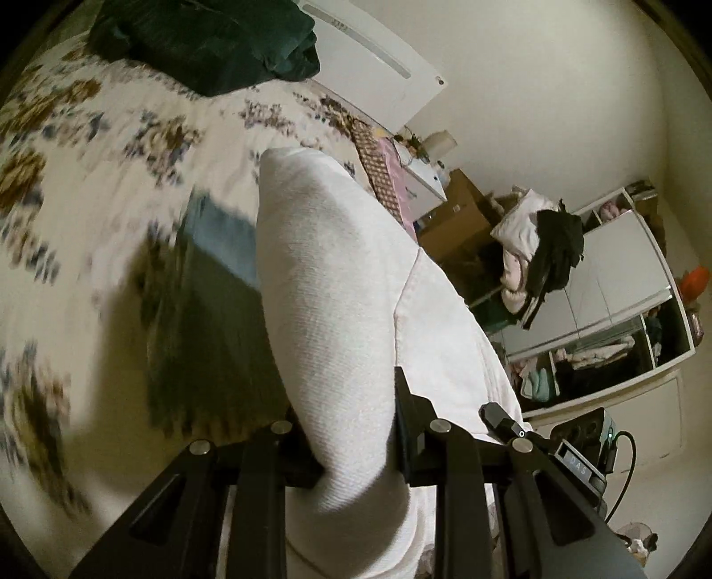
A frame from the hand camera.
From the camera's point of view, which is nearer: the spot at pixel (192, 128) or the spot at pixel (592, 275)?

spot at pixel (192, 128)

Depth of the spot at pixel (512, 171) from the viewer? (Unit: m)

1.65

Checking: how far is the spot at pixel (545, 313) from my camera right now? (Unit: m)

2.05

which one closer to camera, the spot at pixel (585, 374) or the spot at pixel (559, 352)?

spot at pixel (585, 374)

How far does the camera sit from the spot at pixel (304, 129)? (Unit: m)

0.76

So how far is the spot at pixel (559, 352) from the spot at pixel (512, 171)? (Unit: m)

1.58

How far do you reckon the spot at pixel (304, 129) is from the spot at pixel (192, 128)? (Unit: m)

0.40

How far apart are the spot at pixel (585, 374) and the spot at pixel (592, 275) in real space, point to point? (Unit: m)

0.86

